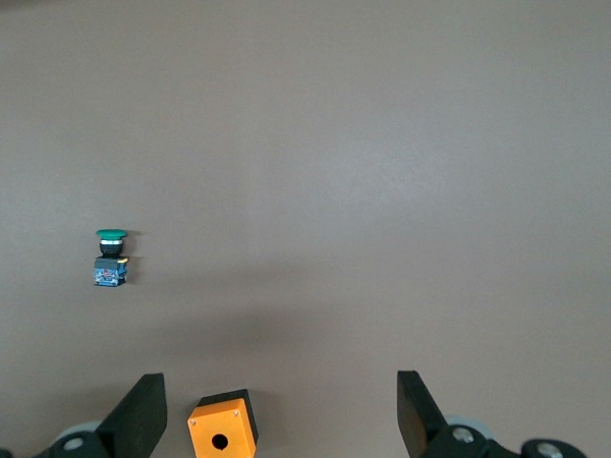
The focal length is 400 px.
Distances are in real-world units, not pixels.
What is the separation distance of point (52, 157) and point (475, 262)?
0.627 metres

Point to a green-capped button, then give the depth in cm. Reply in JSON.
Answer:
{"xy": [110, 256], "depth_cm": 55.4}

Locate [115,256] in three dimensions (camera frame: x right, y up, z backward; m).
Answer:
(-0.269, -0.040, -0.557)

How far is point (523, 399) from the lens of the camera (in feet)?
1.841

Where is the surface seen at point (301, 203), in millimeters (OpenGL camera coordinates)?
(-5, 37, -561)

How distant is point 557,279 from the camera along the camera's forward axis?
55.2 centimetres

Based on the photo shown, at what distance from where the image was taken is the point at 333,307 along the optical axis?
56.6cm

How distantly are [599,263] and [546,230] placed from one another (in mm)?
89

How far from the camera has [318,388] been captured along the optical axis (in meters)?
0.572

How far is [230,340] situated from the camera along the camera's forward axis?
1.881 ft

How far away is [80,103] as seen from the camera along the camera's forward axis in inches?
22.29

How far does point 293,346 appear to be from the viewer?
0.570 m

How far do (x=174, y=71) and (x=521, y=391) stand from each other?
677 mm

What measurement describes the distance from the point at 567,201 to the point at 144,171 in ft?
1.975

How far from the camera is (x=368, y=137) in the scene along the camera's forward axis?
55.4 centimetres
